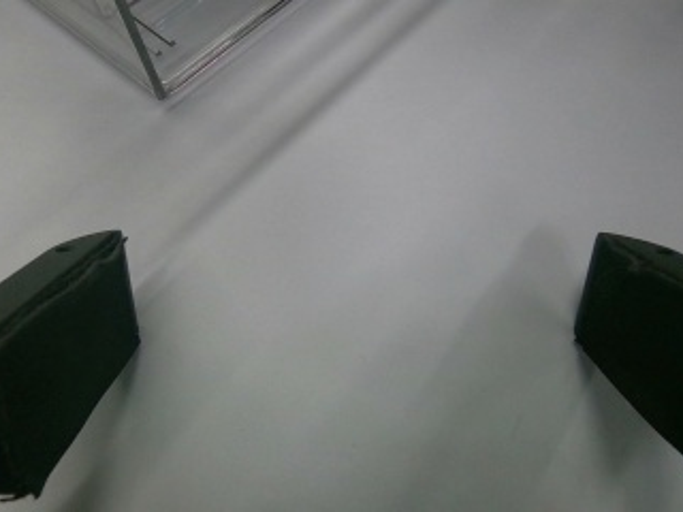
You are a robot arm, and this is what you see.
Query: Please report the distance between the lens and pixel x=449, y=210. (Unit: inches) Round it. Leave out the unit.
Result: 4
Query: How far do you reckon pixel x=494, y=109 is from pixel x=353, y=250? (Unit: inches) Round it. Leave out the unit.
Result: 2
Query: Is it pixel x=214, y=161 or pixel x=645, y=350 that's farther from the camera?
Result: pixel x=214, y=161
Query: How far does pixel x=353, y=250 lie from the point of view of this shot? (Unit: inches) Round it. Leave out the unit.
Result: 4
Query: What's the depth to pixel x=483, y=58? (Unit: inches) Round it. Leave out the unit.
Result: 5
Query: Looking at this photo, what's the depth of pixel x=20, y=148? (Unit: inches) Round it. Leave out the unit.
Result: 4
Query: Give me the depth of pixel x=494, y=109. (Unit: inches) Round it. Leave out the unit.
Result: 5
